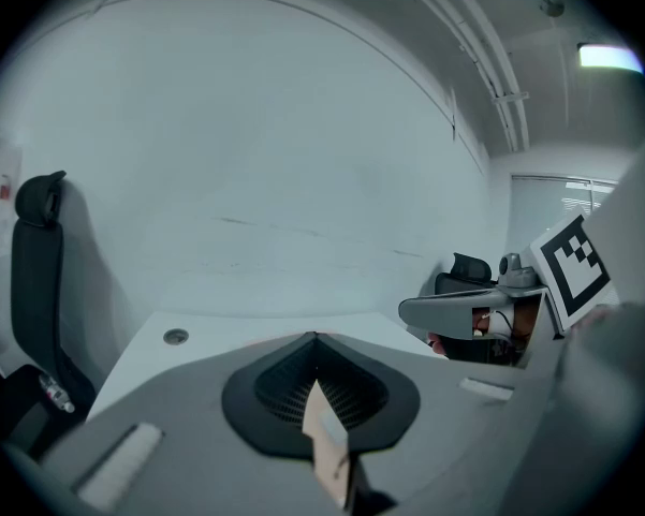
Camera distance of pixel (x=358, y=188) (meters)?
roughly 0.597 m
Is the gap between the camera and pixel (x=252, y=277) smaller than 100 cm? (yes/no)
yes
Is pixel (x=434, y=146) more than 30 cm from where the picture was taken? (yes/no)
yes
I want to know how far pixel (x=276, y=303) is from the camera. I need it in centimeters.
roughly 54.7 cm
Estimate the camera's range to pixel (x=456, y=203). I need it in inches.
roughly 39.8 in
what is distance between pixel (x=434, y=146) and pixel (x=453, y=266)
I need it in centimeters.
roughly 77.6 cm
